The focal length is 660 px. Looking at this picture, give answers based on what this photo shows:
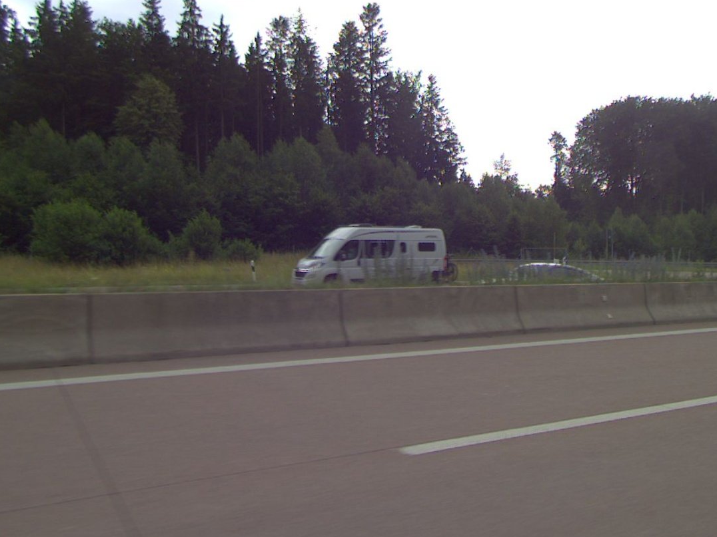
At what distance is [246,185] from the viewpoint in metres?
59.7

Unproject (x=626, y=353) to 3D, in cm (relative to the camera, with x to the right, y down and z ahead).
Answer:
(369, 112, 899)

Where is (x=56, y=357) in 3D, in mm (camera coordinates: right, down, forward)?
(-3541, 998, 7847)

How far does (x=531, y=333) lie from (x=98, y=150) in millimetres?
55761

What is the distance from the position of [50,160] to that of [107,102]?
868 inches

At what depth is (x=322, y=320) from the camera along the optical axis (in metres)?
9.74

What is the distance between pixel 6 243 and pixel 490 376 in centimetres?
5098

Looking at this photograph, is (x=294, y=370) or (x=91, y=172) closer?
(x=294, y=370)

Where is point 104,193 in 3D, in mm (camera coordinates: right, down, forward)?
(-20443, -5859, 53278)

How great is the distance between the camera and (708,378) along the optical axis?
730 cm

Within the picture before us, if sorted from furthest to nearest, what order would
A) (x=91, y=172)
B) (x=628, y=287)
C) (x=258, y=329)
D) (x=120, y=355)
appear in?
(x=91, y=172) > (x=628, y=287) > (x=258, y=329) > (x=120, y=355)

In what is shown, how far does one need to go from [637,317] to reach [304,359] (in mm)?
7907

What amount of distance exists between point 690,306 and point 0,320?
12.9 metres

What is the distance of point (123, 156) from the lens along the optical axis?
59.8 metres

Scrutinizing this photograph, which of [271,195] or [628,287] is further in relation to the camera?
[271,195]

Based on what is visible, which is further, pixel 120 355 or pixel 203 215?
pixel 203 215

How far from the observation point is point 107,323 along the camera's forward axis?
27.3ft

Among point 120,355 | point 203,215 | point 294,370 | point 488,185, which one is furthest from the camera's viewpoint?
point 488,185

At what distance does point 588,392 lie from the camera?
664cm

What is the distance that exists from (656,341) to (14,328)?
29.6ft

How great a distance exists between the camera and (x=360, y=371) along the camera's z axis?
24.8ft

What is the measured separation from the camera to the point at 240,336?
29.5ft

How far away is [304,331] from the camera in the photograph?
31.0ft
